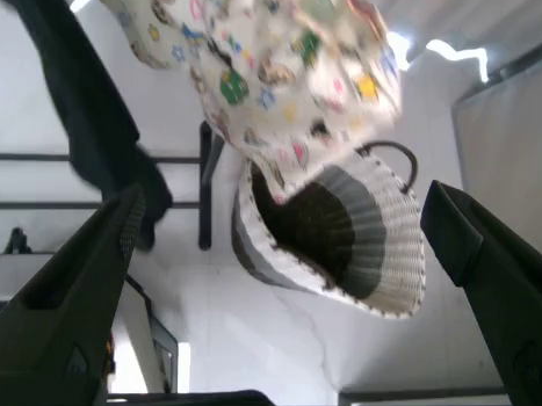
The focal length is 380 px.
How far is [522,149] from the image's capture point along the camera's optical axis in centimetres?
126.7

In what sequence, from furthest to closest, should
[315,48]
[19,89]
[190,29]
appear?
[19,89]
[190,29]
[315,48]

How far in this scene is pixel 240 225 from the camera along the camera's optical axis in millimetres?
955

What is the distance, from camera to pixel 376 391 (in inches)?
49.20

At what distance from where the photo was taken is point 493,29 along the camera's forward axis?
147.8 centimetres

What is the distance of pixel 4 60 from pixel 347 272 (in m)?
1.256

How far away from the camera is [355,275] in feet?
3.592

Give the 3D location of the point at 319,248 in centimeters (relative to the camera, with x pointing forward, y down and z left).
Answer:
(116.8, 14.0, -14.8)

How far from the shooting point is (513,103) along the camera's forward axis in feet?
4.302

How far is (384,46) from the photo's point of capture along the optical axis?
0.315 m

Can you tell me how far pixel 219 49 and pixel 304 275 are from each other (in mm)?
510

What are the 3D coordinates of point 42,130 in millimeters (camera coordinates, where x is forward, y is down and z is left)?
(1139, -227, 714)

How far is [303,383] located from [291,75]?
41.88 inches

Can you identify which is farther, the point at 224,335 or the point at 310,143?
the point at 224,335

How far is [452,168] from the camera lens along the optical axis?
148.4 cm

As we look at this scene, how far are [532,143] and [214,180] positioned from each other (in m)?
1.039

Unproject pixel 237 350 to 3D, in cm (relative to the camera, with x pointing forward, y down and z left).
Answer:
(116.4, 45.8, 10.6)

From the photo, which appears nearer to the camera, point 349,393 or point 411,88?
point 349,393

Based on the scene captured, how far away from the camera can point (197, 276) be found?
118.0 cm

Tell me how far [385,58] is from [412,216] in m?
0.642

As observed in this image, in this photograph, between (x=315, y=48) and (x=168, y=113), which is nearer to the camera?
(x=315, y=48)

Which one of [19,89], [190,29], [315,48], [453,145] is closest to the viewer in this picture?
[315,48]

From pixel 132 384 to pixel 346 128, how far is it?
0.766m
